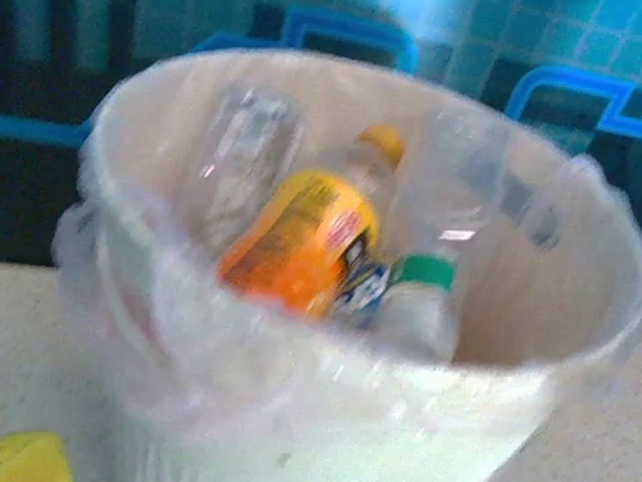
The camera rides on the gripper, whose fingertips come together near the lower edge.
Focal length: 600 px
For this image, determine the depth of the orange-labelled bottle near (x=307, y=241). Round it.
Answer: 28 cm
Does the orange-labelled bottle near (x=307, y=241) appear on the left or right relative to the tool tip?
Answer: left
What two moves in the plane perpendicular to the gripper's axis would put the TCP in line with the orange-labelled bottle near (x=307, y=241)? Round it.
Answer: 2 cm left and 5 cm down
